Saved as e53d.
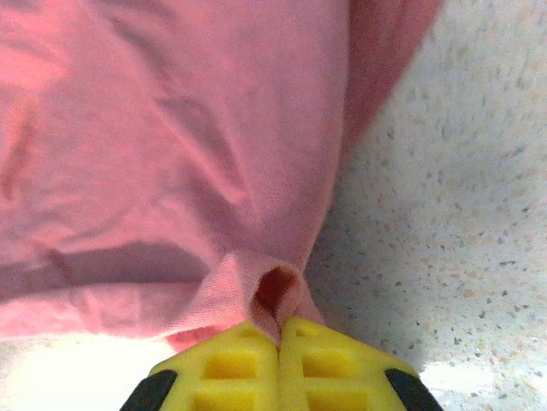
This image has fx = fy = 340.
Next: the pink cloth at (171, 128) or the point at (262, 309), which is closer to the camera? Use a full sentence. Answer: In the depth comparison of the pink cloth at (171, 128) and the point at (262, 309), the closer one is the point at (262, 309).
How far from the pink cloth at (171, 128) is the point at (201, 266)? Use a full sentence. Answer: Going straight from the point at (201, 266) to the pink cloth at (171, 128) covers 9.3 cm.
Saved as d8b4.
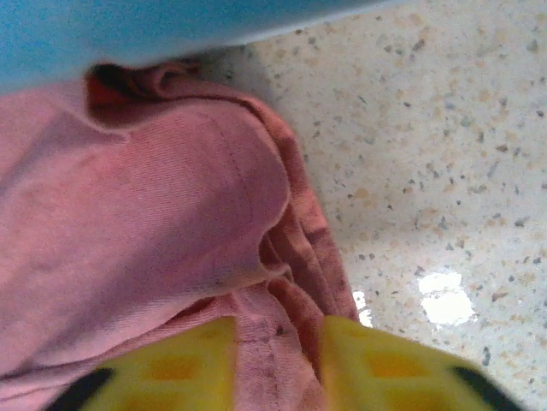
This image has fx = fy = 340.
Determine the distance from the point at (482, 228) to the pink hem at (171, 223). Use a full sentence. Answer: The distance separating the point at (482, 228) and the pink hem at (171, 223) is roughly 9.9 cm.
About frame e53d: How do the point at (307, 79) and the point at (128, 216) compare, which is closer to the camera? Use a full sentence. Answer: Comparing the point at (307, 79) with the point at (128, 216), the nearer to the camera is the point at (307, 79).
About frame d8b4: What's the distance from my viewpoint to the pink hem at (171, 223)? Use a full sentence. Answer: The estimated depth of the pink hem at (171, 223) from the camera is 11.1 cm.
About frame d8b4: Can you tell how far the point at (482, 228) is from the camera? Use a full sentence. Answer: The z-distance from the camera to the point at (482, 228) is 10.3 cm.
